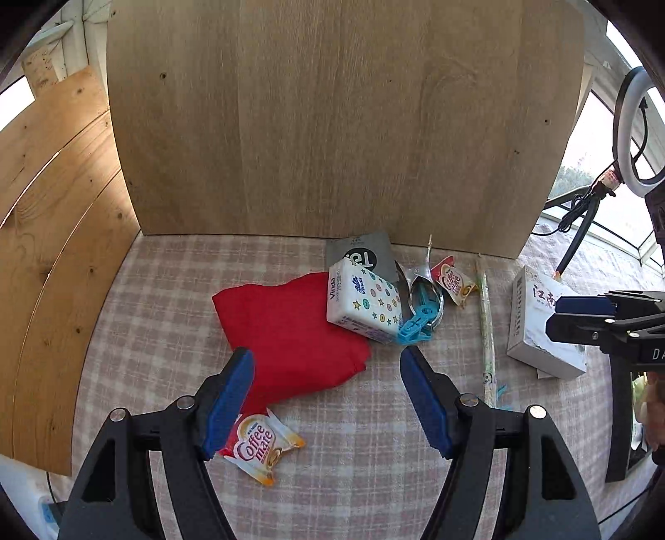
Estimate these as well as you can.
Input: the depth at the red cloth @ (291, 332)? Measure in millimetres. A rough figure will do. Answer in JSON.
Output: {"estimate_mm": 190}
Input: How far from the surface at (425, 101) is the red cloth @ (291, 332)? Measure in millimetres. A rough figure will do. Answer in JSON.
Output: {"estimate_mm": 232}
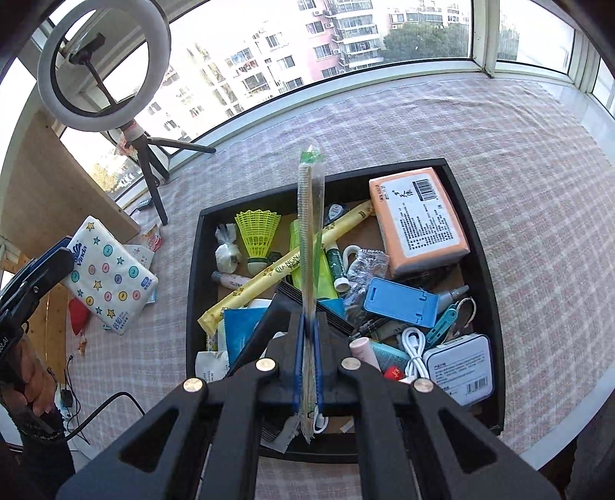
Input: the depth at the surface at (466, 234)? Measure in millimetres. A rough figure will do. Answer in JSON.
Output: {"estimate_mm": 209}
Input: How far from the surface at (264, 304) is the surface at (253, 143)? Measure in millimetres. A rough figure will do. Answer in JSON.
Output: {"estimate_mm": 335}
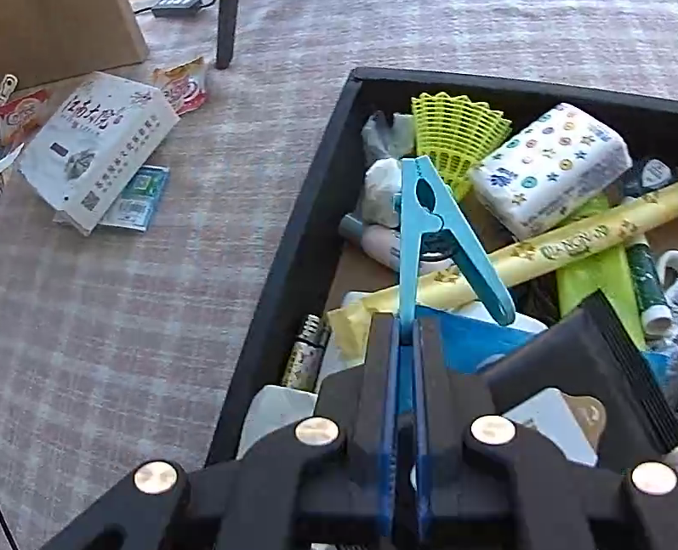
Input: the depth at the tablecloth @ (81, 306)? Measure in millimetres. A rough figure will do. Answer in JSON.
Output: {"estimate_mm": 352}
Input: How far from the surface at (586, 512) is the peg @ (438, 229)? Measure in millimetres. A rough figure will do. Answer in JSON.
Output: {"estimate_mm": 82}
